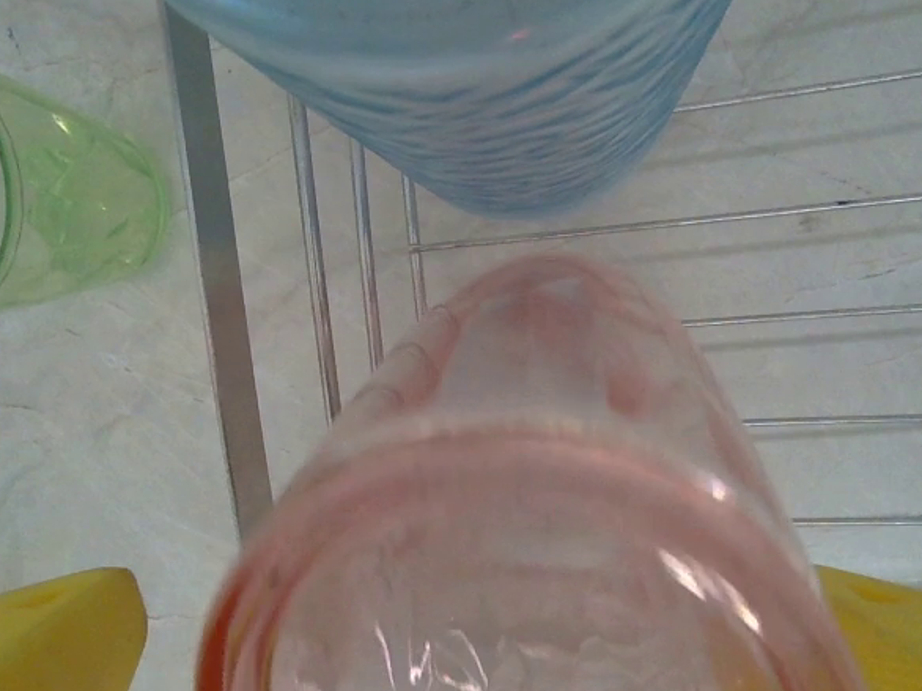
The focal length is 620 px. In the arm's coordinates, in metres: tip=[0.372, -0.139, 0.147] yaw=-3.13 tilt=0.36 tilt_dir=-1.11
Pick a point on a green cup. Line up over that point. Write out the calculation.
Green cup: pixel (57, 199)
Spot straight below the gripper: (506, 421)
Error right in the image ~ -0.116 m
Error up in the image ~ 0.070 m
Image right, in the arm's axes = (cos(yaw), sin(yaw)) = (cos(-3.13), sin(-3.13)) = (-1.000, -0.012)
Image up, in the arm's axes = (-sin(yaw), cos(yaw)) = (0.012, -1.000)
Move = error right * image right + error up * image up = -0.116 * (-1.000, -0.012) + 0.070 * (0.012, -1.000) = (0.117, -0.069) m
New position = tip + move = (0.372, -0.139) + (0.117, -0.069) = (0.489, -0.208) m
Distance to move = sqrt(0.117**2 + (-0.069)**2) = 0.136 m
Lined up before the move (within 0.02 m)? 0.136 >= 0.02, so no
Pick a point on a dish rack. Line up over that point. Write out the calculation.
Dish rack: pixel (188, 43)
Spot straight below the gripper: (506, 421)
Error right in the image ~ -0.111 m
Error up in the image ~ 0.131 m
Image right, in the arm's axes = (cos(yaw), sin(yaw)) = (cos(-3.13), sin(-3.13)) = (-1.000, -0.012)
Image up, in the arm's axes = (-sin(yaw), cos(yaw)) = (0.012, -1.000)
Move = error right * image right + error up * image up = -0.111 * (-1.000, -0.012) + 0.131 * (0.012, -1.000) = (0.113, -0.130) m
New position = tip + move = (0.372, -0.139) + (0.113, -0.130) = (0.485, -0.269) m
Distance to move = sqrt(0.113**2 + (-0.130)**2) = 0.172 m
Lined up before the move (within 0.02 m)? 0.172 >= 0.02, so no
